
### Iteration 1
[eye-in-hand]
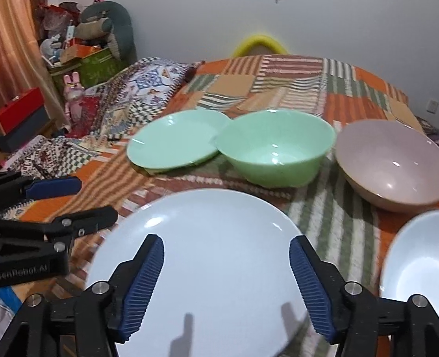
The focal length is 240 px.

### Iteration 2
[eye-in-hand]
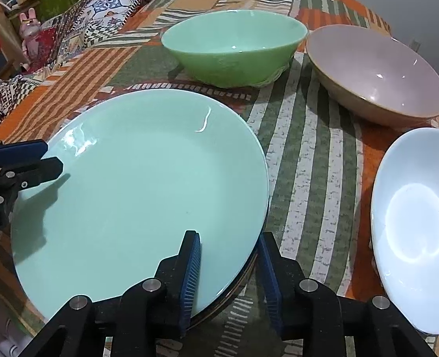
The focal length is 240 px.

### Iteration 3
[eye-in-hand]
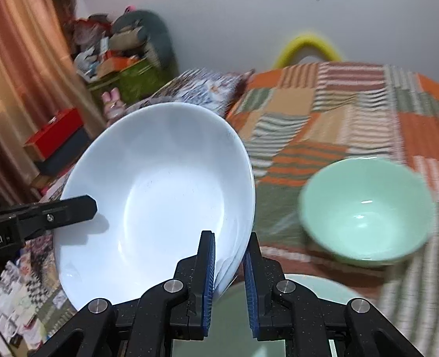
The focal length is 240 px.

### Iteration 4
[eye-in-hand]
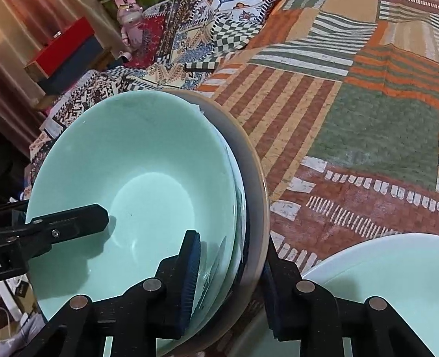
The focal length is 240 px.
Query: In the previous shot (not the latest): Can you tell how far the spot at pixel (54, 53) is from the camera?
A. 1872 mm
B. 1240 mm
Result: B
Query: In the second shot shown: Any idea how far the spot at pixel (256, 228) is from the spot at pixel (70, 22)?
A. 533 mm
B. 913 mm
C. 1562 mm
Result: B
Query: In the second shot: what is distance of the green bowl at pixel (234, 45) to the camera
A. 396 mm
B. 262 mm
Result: B
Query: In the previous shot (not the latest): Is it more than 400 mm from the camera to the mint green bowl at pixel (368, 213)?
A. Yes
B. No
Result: B
